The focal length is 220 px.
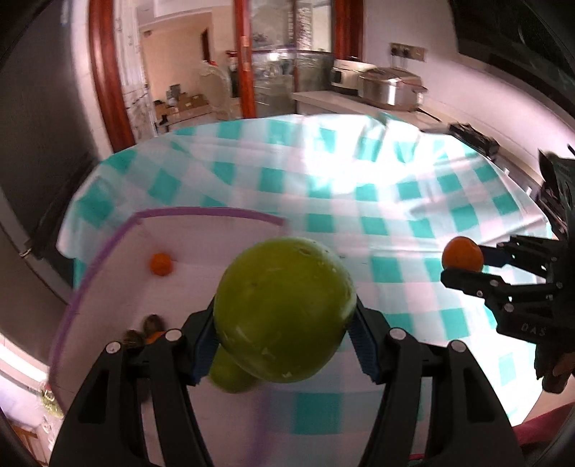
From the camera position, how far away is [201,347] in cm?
7.1

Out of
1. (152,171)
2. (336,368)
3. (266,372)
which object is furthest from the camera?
(152,171)

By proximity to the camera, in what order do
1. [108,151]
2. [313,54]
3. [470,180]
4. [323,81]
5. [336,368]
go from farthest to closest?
[323,81] > [313,54] > [108,151] > [470,180] > [336,368]

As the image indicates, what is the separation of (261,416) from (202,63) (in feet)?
8.241

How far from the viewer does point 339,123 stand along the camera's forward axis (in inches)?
17.55

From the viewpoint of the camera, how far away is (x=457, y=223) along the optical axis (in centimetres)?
37.0

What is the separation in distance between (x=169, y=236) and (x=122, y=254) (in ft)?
0.274

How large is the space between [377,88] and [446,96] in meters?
0.466

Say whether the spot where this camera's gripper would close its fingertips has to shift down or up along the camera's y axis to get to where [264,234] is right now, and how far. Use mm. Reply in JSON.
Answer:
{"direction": "up", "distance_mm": 36}

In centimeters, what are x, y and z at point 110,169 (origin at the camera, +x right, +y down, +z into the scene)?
(-27.1, -10.3, 25.0)

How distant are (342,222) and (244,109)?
105.7 cm

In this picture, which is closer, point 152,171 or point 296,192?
point 152,171

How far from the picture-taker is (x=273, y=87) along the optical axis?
4.967ft

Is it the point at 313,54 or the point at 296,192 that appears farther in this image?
the point at 313,54

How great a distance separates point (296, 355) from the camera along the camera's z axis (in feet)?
0.234

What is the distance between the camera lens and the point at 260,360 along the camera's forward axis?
0.232 feet

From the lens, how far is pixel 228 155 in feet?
1.530

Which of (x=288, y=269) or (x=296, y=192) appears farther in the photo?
(x=296, y=192)

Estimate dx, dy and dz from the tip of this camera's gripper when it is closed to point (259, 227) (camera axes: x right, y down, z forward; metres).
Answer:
(-0.035, -0.046, 0.156)

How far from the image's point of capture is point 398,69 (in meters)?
0.741

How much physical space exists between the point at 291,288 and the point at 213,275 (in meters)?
0.299

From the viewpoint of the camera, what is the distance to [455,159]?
434 mm

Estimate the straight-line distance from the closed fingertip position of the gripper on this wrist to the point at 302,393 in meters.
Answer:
0.178

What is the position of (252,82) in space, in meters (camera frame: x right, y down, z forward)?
(-0.195, -0.866, 1.024)

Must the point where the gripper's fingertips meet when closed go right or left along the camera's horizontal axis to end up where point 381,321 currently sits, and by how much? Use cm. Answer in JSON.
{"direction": "right", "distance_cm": 4.1}

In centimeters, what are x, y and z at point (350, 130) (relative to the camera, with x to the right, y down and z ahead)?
(14.5, -24.1, 45.2)

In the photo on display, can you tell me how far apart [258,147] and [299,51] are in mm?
1224
